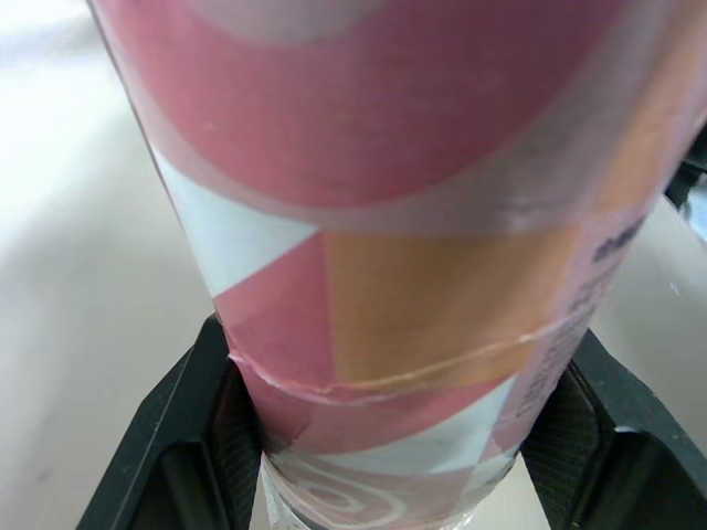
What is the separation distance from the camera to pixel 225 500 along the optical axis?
0.203ft

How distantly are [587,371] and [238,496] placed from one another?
55 millimetres

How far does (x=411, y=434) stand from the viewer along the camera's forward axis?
5.6cm

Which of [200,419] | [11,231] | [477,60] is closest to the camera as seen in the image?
[477,60]

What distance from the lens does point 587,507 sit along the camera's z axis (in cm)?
6.2

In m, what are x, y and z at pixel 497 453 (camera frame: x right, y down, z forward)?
(0.021, 0.029, 0.065)

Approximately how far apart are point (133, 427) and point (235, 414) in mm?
14

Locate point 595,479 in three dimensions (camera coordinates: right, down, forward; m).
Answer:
(0.034, 0.030, 0.060)

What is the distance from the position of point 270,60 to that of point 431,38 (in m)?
0.014

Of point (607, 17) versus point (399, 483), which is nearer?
point (607, 17)

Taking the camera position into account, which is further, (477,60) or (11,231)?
(11,231)

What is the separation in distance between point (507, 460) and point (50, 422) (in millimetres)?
142

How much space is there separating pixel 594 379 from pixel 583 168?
0.034 metres

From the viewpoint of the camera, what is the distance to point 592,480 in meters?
0.060

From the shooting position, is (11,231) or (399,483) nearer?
(399,483)

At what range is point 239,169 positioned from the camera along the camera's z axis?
0.045m

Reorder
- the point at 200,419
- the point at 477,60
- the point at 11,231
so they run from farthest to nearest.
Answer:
the point at 11,231, the point at 200,419, the point at 477,60

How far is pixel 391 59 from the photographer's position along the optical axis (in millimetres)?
35

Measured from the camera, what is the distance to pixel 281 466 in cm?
7.2

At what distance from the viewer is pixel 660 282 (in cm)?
17.1

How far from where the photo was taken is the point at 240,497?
65 millimetres

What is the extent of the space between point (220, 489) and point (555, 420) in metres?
0.051

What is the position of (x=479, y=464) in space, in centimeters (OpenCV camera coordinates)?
(1.9, 3.0, 6.5)
